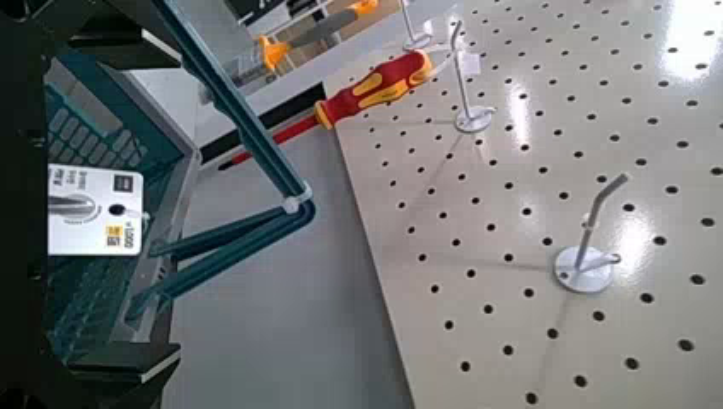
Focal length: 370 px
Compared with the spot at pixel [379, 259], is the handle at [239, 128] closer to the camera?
yep
